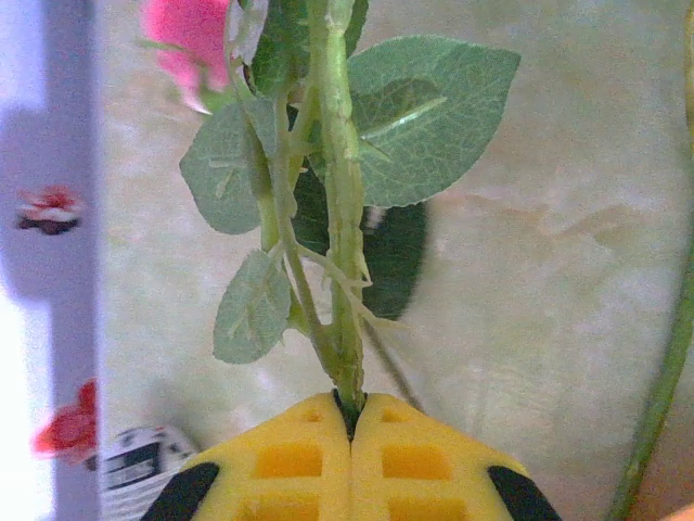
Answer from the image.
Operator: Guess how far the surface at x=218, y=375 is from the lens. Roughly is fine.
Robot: The surface at x=218, y=375 sits about 9 in away.
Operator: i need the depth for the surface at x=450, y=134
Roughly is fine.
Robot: The camera is 4 in from the surface at x=450, y=134.
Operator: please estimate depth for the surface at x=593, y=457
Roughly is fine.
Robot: That's 6 in.
